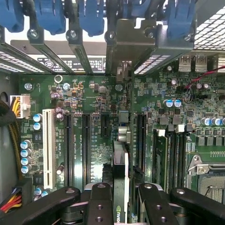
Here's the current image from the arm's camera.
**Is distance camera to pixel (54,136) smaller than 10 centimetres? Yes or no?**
No.

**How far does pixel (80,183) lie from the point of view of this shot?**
21.0 centimetres.

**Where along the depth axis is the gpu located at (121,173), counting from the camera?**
13.4 centimetres.

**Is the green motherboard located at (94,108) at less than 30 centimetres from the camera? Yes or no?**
Yes.

